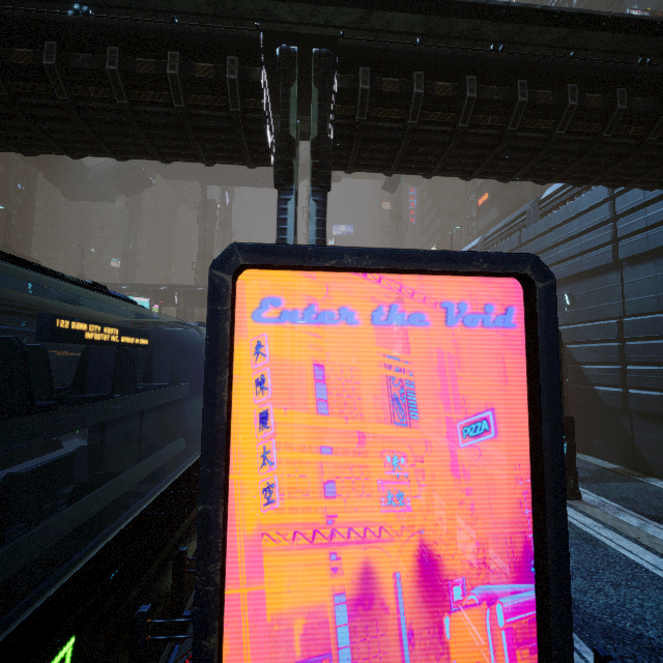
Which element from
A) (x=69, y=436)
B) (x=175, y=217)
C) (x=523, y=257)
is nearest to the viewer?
(x=523, y=257)

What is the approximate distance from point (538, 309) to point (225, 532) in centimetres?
257

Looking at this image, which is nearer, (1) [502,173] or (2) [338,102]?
(2) [338,102]

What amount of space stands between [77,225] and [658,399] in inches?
3852

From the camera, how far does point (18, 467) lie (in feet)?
33.9

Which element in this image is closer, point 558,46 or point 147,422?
point 147,422

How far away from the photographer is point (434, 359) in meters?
27.9

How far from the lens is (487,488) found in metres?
10.9

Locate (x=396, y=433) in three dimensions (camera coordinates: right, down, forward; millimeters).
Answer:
(3708, 5844, 18984)

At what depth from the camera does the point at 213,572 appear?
2.00m

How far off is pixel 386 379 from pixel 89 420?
5030cm

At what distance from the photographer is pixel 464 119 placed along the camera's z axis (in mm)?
8516

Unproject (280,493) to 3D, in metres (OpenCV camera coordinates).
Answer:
(-1.16, 3.66, 7.48)

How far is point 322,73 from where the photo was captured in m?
8.45

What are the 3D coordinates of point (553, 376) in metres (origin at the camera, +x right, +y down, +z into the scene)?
(1.53, 0.31, 2.28)

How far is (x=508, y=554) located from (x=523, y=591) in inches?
230

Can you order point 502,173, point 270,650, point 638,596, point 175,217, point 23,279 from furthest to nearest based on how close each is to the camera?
1. point 175,217
2. point 502,173
3. point 638,596
4. point 270,650
5. point 23,279

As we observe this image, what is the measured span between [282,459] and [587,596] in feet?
20.3

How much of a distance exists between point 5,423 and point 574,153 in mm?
13294

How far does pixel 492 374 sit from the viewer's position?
22469 mm

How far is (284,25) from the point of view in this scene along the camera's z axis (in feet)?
26.1

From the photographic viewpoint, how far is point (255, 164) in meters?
10.5

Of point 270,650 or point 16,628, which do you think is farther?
point 270,650
